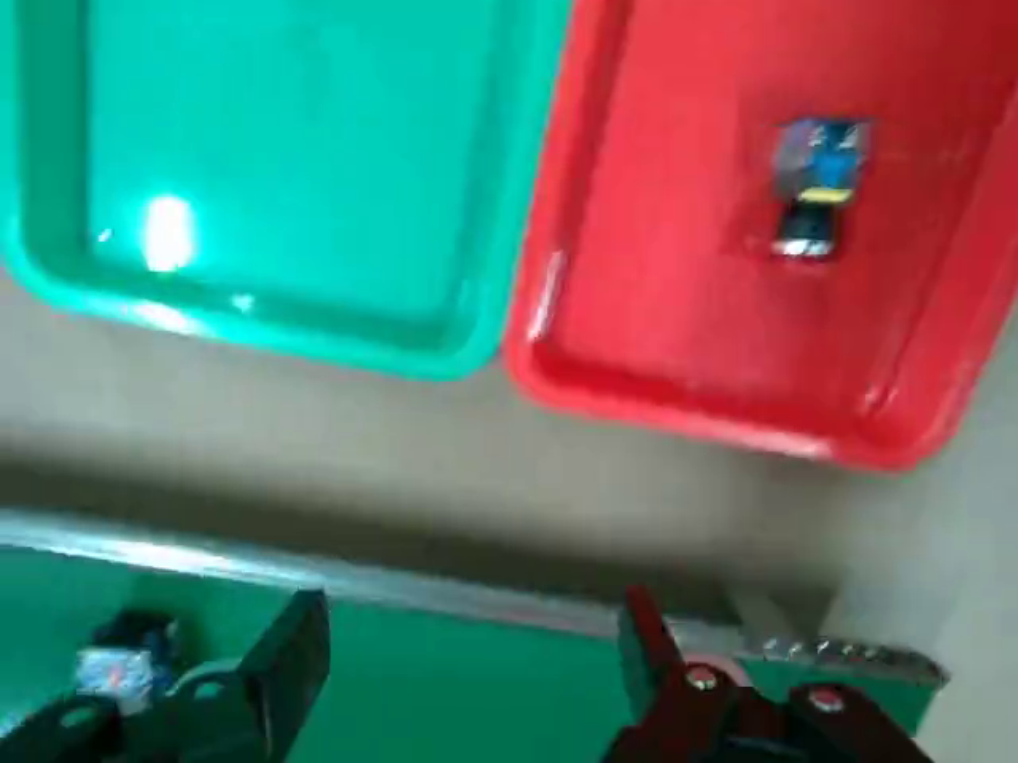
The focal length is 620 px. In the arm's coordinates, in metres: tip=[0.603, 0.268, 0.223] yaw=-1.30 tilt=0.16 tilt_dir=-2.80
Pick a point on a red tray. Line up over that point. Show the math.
Red tray: pixel (659, 317)
Spot straight below the gripper: (493, 378)
Error right in the picture ≈ 0.096 m
Error up in the picture ≈ 0.036 m
Picture right, in the arm's axes = (cos(yaw), sin(yaw)) = (cos(-1.30), sin(-1.30)) = (0.267, -0.964)
Picture up, in the arm's axes = (-sin(yaw), cos(yaw)) = (0.964, 0.267)
Move = error right × picture right + error up × picture up = 0.096 × (0.267, -0.964) + 0.036 × (0.964, 0.267) = (0.060, -0.083) m
Target = tip + move = (0.603, 0.268) + (0.060, -0.083) = (0.663, 0.185) m
Distance to move = √(0.060² + (-0.083)²) = 0.102 m
Lined up to begin with (within 0.02 m)? 0.102 ≥ 0.02, so no
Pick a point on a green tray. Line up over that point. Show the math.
Green tray: pixel (288, 175)
Spot straight below the gripper: (493, 378)
Error right in the picture ≈ -0.106 m
Error up in the picture ≈ 0.115 m
Picture right, in the arm's axes = (cos(yaw), sin(yaw)) = (cos(-1.30), sin(-1.30)) = (0.267, -0.964)
Picture up, in the arm's axes = (-sin(yaw), cos(yaw)) = (0.964, 0.267)
Move = error right × picture right + error up × picture up = -0.106 × (0.267, -0.964) + 0.115 × (0.964, 0.267) = (0.083, 0.133) m
Target = tip + move = (0.603, 0.268) + (0.083, 0.133) = (0.686, 0.401) m
Distance to move = √(0.083² + 0.133²) = 0.157 m
Lined up to begin with (within 0.02 m)? 0.157 ≥ 0.02, so no
